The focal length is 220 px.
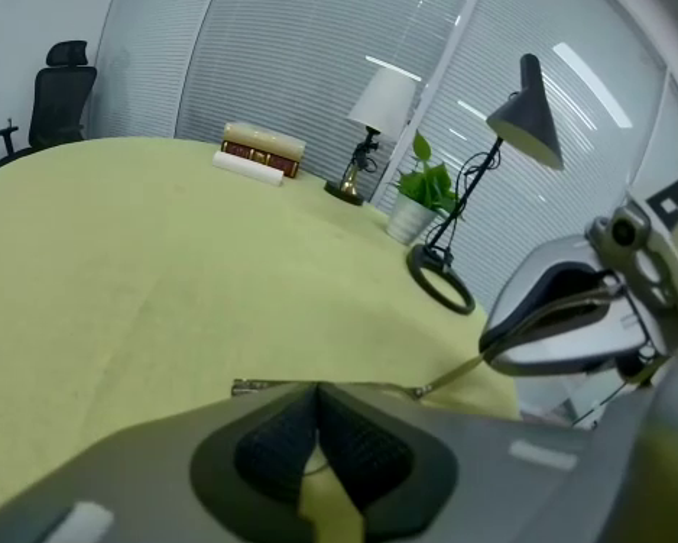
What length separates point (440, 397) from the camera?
0.179 m

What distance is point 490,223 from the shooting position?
2.612 ft

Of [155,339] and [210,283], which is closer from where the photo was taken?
[155,339]

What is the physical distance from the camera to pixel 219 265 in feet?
0.612

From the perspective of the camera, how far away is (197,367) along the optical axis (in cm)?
11.0

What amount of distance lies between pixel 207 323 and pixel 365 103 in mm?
615

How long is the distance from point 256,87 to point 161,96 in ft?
2.046

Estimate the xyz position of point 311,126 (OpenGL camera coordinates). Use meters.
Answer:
(-0.098, 0.589, -0.785)

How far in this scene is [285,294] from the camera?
197 millimetres

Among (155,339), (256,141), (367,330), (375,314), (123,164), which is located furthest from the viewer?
(256,141)

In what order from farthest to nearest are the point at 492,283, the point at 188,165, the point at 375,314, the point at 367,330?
the point at 492,283 > the point at 188,165 > the point at 375,314 > the point at 367,330

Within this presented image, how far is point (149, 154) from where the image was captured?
34.2 centimetres

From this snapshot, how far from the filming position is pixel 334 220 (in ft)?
1.392

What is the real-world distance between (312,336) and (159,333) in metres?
0.114

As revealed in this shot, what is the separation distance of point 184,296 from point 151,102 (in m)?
1.482

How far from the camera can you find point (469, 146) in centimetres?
73.1

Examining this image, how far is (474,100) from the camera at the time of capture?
2.116ft

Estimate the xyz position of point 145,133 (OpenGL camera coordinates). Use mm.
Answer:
(-1121, 836, -862)

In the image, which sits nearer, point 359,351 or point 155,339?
point 155,339

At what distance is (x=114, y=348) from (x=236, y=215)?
0.228 m

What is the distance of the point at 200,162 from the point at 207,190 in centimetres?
17.9

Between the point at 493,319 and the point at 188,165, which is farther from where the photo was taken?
the point at 188,165

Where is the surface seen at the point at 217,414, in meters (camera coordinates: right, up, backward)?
(-0.040, -0.050, -0.059)
